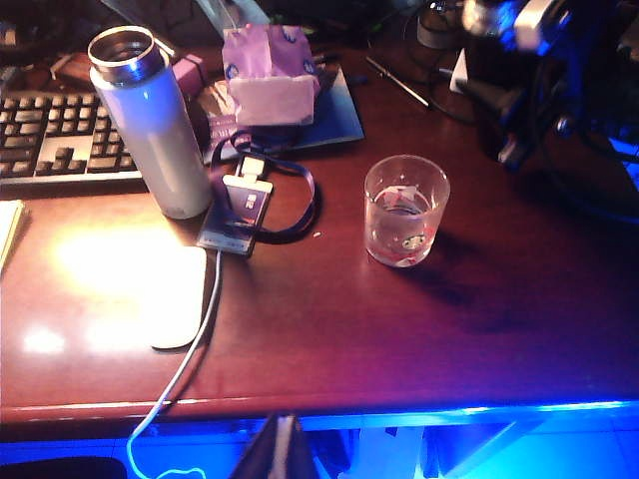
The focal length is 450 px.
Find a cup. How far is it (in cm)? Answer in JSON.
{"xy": [406, 189], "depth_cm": 45.7}
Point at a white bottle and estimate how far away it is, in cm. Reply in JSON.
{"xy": [132, 74], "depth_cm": 36.7}
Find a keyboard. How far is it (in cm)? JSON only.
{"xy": [58, 137], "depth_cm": 55.9}
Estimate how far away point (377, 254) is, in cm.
47.0
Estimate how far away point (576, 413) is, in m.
0.407
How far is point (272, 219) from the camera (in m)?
0.517
